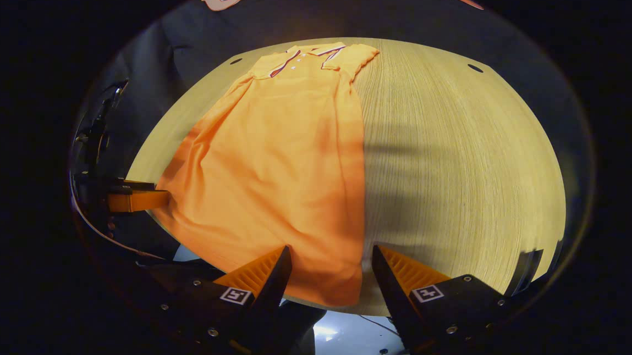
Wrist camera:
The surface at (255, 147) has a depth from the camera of 197 millimeters.
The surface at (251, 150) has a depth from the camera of 196 millimeters.
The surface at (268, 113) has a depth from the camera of 224 millimeters.
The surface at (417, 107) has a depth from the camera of 194 millimeters.
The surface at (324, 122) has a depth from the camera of 195 millimeters.
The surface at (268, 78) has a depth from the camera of 287 millimeters.
